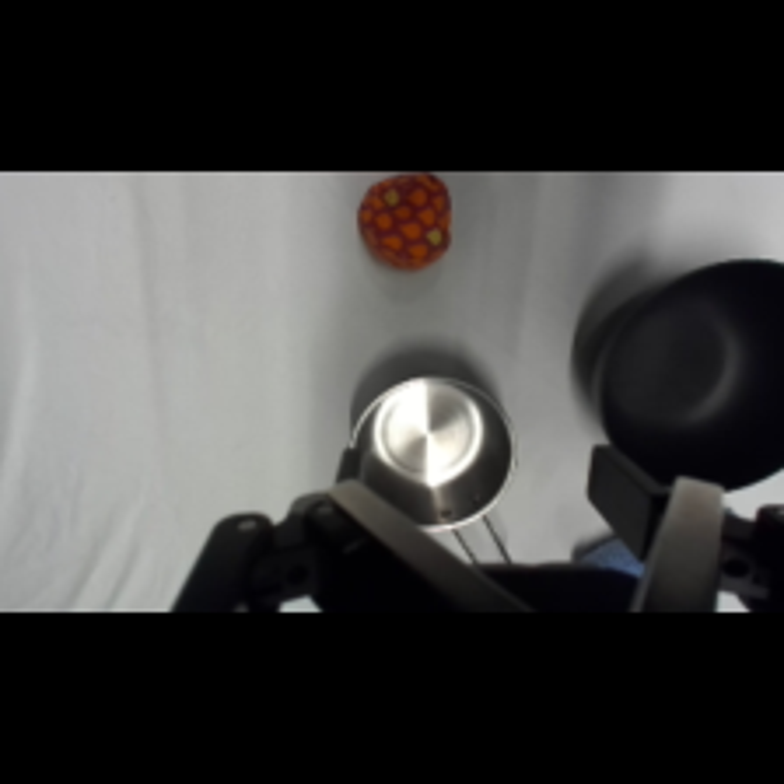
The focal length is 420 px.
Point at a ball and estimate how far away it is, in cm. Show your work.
Pixel: (404, 218)
Endpoints: (358, 222), (449, 222)
Size in pixels = 449 - 358 = 91 px
Actual size ≈ 6.3 cm
Depth = focal length * actual size / size in pixels = 420 * 6.3 / 91 = 29.1 cm
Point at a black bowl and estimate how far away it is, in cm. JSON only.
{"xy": [691, 376], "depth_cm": 35.8}
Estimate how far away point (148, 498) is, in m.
0.397
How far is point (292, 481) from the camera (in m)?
0.393
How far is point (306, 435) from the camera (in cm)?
38.1
